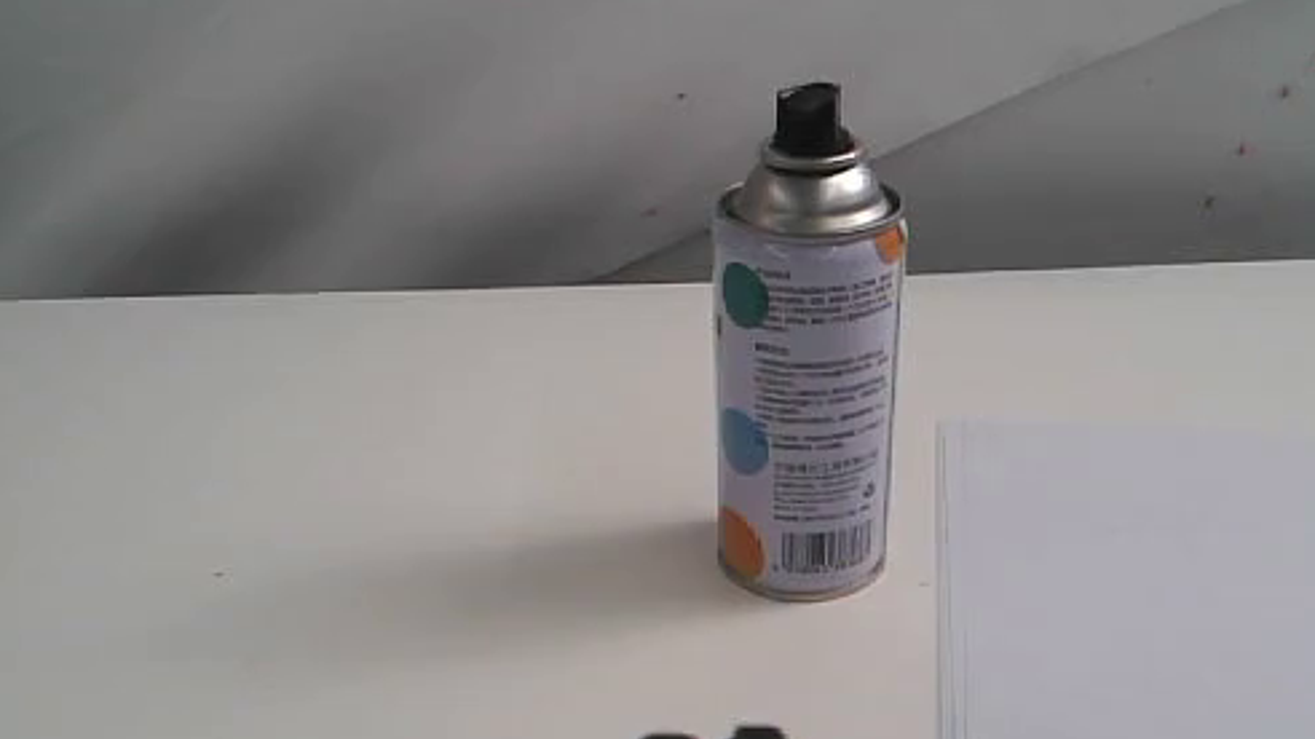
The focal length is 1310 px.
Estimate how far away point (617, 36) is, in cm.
71.6
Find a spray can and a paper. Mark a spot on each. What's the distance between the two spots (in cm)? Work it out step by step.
Spray can: at (807, 394), depth ≈ 41.0 cm
Paper: at (1254, 611), depth ≈ 44.4 cm
Gap across the image ≈ 16.7 cm
Depth gap = 44.4 - 41.0 = 3.4 cm
Straight-line distance = √(gap across the image² + depth gap²) = √(16.7² + 3.4²) = 17.0 cm
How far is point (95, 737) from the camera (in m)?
0.41
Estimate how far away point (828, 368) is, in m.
0.40
